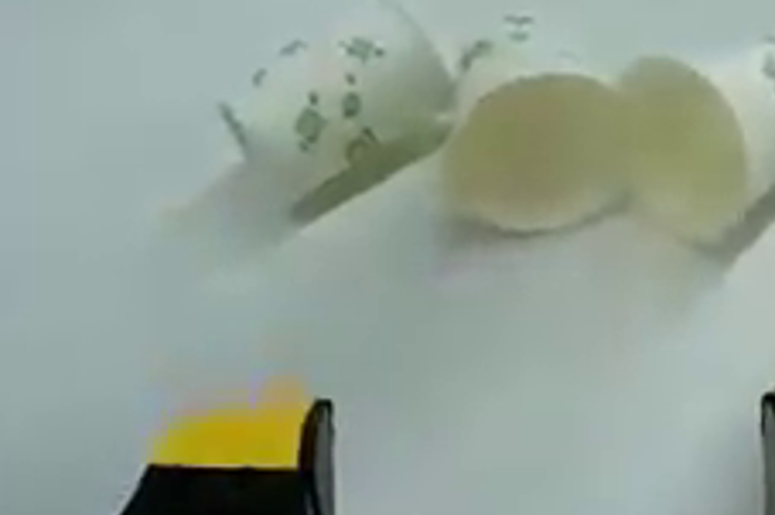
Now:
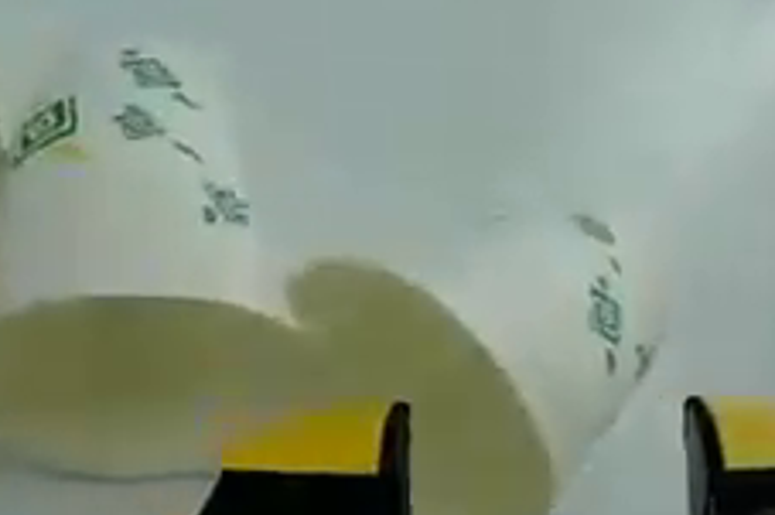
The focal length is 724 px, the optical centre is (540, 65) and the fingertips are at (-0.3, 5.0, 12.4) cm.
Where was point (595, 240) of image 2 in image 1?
[771, 42]
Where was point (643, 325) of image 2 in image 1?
out of view
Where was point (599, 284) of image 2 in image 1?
[767, 58]
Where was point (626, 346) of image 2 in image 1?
out of view
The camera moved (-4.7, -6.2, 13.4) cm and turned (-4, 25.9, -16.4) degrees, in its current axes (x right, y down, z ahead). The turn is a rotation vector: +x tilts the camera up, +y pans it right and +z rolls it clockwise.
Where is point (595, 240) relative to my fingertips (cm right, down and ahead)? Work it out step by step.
Match in image 1: (771, 42)
Lens distortion: small
Corrected for the turn = (771, 42) rotated by (4, -25.9, 16.4) degrees = (444, 11)
Shift in y = 11 - 240 = -229 px
Pixels from centre = 11 - 65 = -54 px
Depth = (focal length · move down - pixels from centre · move ahead) / shift = (724 · (-6.2) - (-54) · 13.4) / (-229) = (-4488.8 - (-723.6)) / (-229) = -3765.2 / (-229) = 16.4 cm
Right of the camera = (x - centre x) · depth / focal length = (595 - 540) · 16.4 / 724 = 1.2 cm
Down from the camera = (y - centre y) · depth / focal length = (240 - 65) · 16.4 / 724 = 4.0 cm
From the fingertips = (right, down, depth) - fingertips = (1.2, 4.0, 16.4) - (-0.3, 5.0, 12.4) = (1.5, -1.0, 4.0) cm
Between the fingers? no
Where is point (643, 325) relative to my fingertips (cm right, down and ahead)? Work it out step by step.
Match in image 1: out of view, so can't triangulate
Estimated depth ≈ 15.8 cm
Right of the camera ≈ 2.4 cm
Down from the camera ≈ 6.0 cm
From the fingertips = (right, down, depth) - fingertips = (2.4, 6.0, 15.8) - (-0.3, 5.0, 12.4) = (2.7, 1.0, 3.4) cm
Between the fingers? no
